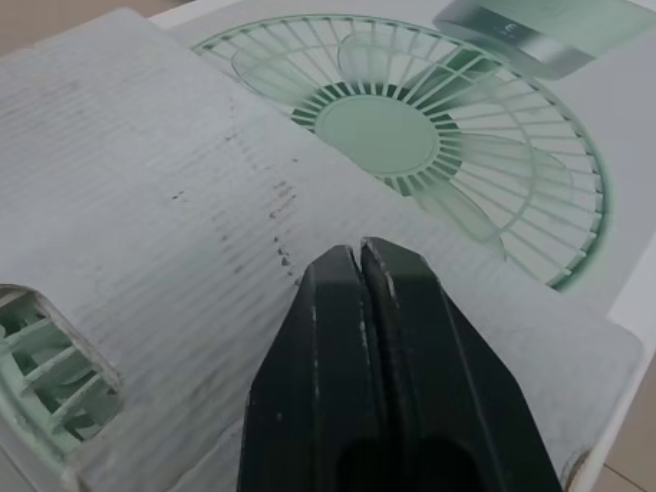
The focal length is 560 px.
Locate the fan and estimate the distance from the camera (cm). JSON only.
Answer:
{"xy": [29, 367], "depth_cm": 9.6}

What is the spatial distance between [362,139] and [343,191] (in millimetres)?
21

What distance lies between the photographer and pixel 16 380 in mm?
93

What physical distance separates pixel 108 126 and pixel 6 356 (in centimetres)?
5.6

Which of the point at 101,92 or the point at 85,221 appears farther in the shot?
the point at 101,92

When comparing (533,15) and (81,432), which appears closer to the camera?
(81,432)

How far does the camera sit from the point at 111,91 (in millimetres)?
134

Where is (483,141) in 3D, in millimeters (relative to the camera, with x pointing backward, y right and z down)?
(-143, 39, -27)

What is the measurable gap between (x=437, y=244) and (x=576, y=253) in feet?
0.105

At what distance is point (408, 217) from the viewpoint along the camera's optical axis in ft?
0.391

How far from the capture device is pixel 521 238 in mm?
123

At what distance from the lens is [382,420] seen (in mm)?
64

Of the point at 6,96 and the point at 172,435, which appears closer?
the point at 172,435

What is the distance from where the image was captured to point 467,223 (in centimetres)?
12.4

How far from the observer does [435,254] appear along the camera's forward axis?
0.374 ft

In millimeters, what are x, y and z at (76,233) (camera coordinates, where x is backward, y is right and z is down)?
(-108, -49, -3)

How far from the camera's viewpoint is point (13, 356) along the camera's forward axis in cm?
9.5

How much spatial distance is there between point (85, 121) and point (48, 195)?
2.3 centimetres
